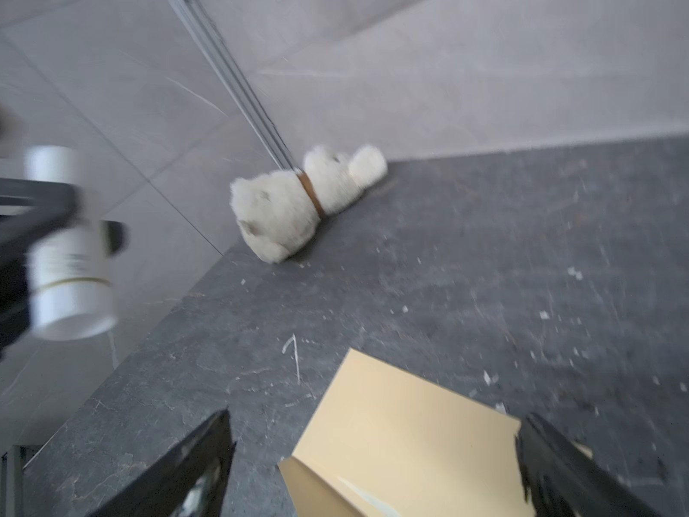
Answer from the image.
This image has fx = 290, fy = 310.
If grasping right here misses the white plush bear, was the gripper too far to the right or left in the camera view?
right
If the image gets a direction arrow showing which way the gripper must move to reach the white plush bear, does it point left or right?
left
